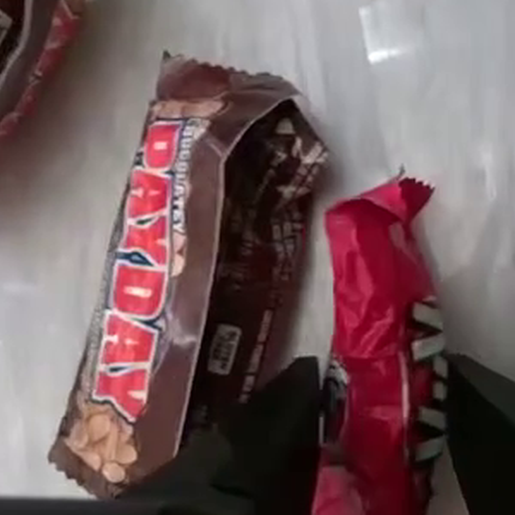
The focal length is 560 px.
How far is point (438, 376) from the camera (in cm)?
9.9
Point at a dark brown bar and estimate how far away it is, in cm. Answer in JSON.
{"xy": [170, 328], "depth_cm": 10.0}
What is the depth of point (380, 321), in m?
0.093
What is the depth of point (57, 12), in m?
0.125
